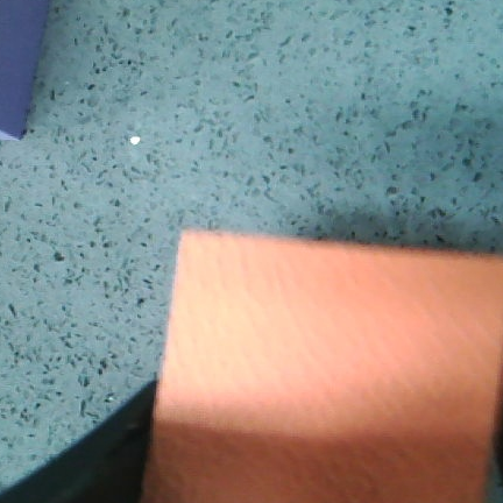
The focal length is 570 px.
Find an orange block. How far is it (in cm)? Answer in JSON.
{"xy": [333, 382], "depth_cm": 9.6}
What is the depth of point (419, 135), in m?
0.164
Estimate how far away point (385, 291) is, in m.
0.097
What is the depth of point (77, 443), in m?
0.088
